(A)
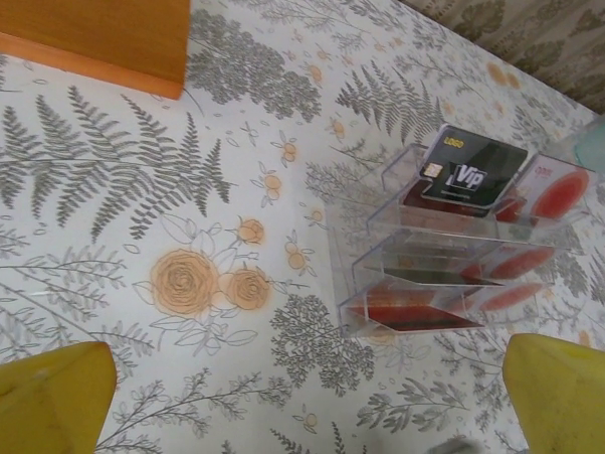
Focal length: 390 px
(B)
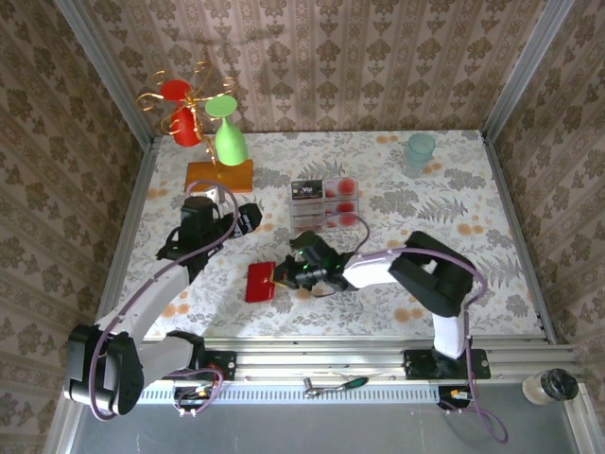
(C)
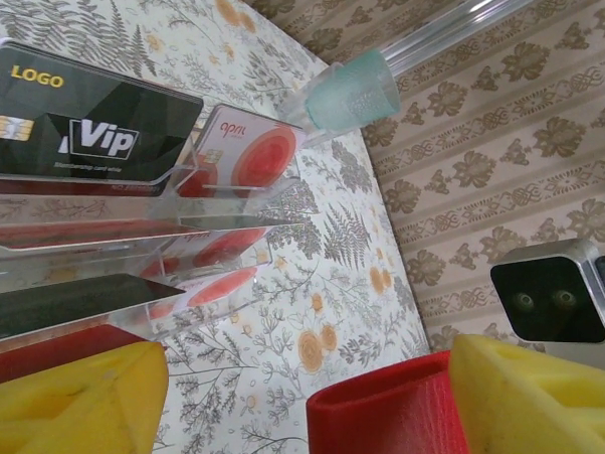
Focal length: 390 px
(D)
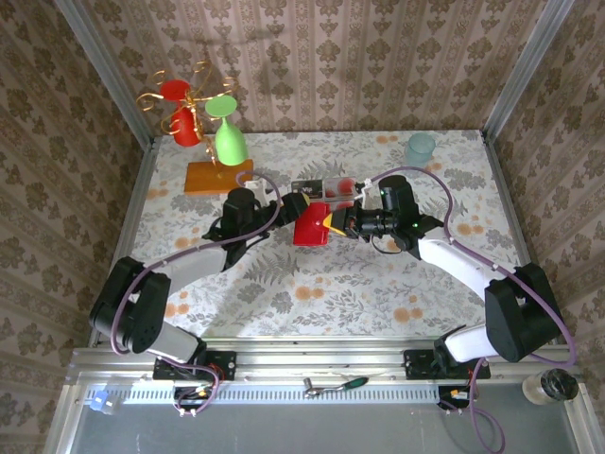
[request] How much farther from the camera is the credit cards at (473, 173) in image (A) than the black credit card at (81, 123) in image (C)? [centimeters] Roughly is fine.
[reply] 11 centimetres
